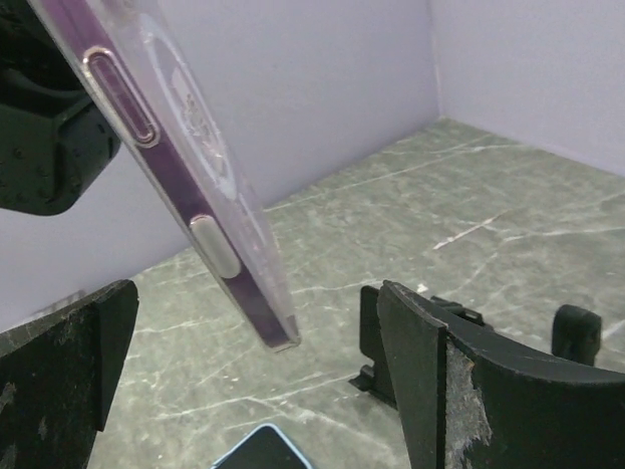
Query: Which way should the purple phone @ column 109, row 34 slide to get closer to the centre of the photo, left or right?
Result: right
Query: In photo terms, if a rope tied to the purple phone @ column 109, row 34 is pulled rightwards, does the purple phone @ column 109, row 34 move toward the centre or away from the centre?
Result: toward the centre
